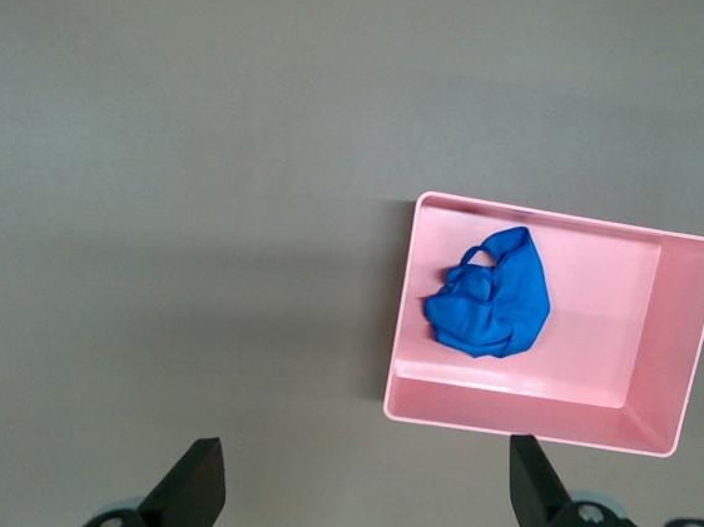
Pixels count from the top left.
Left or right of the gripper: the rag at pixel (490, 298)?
right
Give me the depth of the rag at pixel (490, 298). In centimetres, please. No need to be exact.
56 cm
